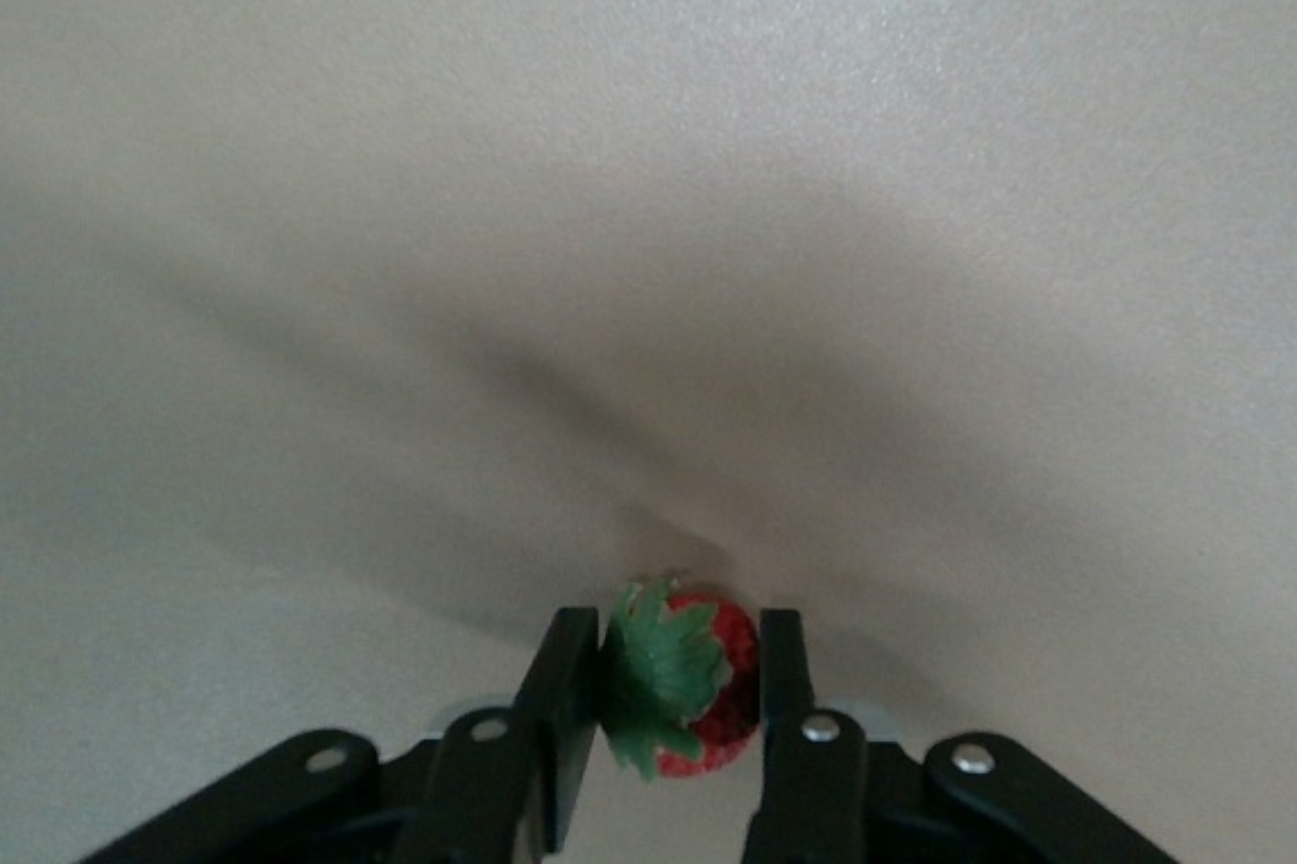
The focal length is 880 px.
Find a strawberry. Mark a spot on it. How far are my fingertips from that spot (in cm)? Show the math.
Where the fingertips would meet: at (675, 662), depth ≈ 16.4 cm
Strawberry: at (681, 649), depth ≈ 14.1 cm
Forward = object depth − fingertip depth = 14.1 − 16.4 = -2.3 cm
Right of the fingertips ≈ 0.2 cm
Down from the fingertips ≈ -1.1 cm
Distance = √(forward² + right² + down²) = √((-2.3)² + 0.2² + (-1.1)²) = 2.6 cm
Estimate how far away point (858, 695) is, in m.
0.171
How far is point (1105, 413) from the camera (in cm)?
15.8
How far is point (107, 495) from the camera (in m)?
0.163
